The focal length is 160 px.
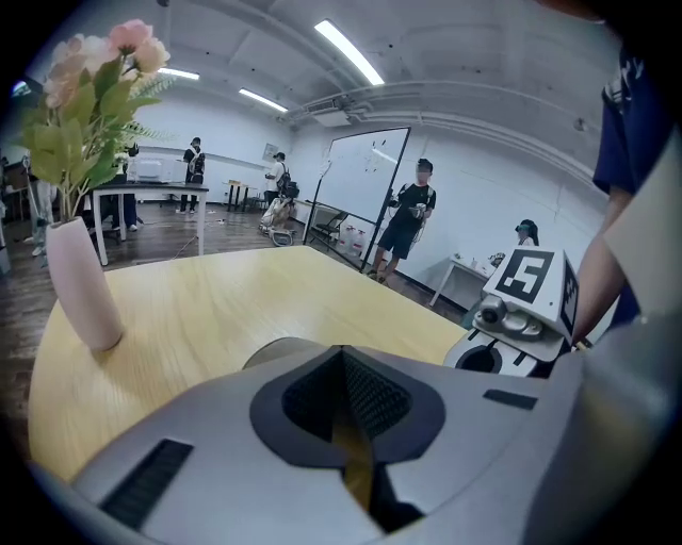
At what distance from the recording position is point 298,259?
1.382 ft

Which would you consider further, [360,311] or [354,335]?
[360,311]

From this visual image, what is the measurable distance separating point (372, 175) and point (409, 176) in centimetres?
187.3

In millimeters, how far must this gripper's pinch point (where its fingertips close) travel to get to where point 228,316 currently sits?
169

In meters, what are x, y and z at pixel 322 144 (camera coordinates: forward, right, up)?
(3.858, -0.460, 3.512)

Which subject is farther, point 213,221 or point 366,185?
point 213,221

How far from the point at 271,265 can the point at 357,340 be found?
9.56 inches

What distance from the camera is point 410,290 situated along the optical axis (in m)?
2.536

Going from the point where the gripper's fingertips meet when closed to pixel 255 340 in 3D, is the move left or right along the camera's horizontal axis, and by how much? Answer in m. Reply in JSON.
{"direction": "left", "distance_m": 0.106}

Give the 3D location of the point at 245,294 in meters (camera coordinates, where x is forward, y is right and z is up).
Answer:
(0.233, -0.147, -0.041)

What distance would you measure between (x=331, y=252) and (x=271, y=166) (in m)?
4.078

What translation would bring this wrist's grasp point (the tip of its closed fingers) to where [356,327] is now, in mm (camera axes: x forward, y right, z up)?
(132, 20, -38)

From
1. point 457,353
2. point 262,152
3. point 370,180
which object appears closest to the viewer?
point 457,353

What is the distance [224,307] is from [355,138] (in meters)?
2.038

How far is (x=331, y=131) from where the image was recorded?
3615 millimetres

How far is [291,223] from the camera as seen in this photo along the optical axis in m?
4.275

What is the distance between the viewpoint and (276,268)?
1.106ft

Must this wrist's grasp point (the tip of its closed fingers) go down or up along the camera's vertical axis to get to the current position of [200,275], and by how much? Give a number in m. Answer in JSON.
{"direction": "up", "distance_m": 0.042}

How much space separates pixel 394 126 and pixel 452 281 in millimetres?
3316

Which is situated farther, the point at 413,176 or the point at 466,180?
the point at 413,176

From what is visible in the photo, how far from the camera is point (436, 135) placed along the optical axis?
221.6cm

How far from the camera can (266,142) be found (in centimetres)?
402.4

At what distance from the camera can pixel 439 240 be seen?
2.495 m

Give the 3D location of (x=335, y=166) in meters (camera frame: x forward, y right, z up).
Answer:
(1.797, -0.045, 1.267)

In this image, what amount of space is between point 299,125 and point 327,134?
59.74 inches

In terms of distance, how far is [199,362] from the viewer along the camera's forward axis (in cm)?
11.7

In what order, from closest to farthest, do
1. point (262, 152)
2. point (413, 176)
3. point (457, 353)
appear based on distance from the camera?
point (457, 353) < point (413, 176) < point (262, 152)
